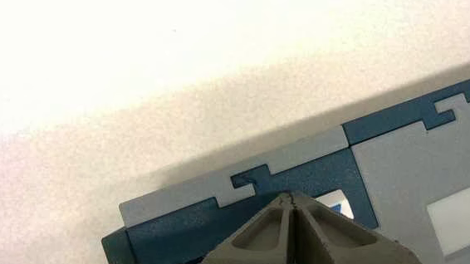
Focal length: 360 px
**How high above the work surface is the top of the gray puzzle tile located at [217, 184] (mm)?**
86

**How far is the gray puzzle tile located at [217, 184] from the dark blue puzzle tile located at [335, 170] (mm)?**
51

